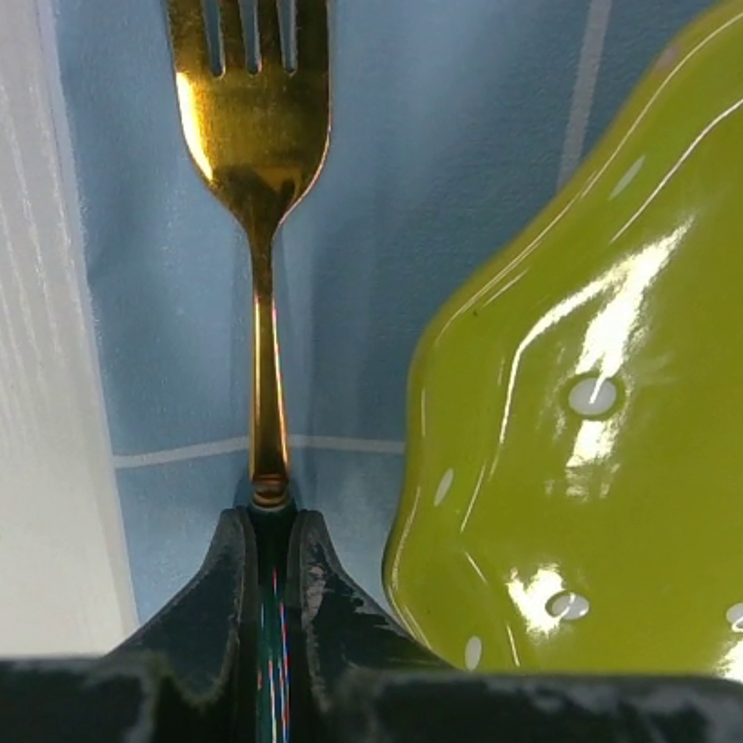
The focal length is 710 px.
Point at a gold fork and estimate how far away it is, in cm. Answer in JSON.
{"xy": [253, 113], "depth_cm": 10.8}
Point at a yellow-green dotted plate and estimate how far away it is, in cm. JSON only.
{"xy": [629, 500], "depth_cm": 13.2}
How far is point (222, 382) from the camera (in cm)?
13.9
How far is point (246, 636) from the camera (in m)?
0.096
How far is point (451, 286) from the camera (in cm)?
12.4
